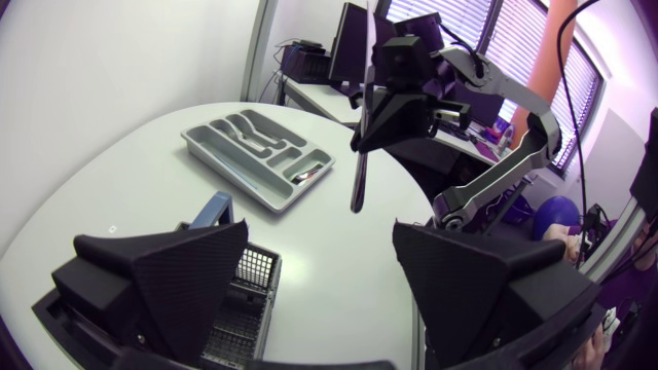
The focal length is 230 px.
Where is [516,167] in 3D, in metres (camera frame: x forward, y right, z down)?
(0.351, 0.403, -0.002)

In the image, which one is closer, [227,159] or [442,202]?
[442,202]

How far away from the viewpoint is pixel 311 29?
184.4cm

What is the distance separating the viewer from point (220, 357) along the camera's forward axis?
21.3 centimetres

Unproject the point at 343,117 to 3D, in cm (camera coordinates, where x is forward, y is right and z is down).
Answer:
(107.1, 11.5, -23.5)

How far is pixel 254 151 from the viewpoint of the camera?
0.64 m

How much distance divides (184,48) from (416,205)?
98.8 centimetres

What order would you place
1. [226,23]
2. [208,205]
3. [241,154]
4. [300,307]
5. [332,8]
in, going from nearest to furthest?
[208,205]
[300,307]
[241,154]
[226,23]
[332,8]

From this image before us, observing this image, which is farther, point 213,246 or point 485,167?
point 485,167

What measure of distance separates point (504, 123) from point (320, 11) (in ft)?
6.34

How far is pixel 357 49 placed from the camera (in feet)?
3.90

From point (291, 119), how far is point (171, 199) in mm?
576

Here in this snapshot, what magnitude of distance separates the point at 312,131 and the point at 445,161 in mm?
1995

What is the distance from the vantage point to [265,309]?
0.727ft

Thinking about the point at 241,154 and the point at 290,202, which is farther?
the point at 241,154

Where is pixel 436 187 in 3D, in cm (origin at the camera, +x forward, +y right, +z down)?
(212.5, 117.3, 19.9)

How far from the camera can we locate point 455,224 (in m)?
0.40

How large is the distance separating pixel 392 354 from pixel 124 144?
32.91 inches

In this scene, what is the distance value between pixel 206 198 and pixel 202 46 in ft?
2.32

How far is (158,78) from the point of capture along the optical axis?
63.3 centimetres

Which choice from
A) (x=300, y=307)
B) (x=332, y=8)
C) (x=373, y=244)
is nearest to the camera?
(x=300, y=307)

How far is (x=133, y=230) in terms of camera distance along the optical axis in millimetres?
339

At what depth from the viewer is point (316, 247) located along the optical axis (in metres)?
0.45
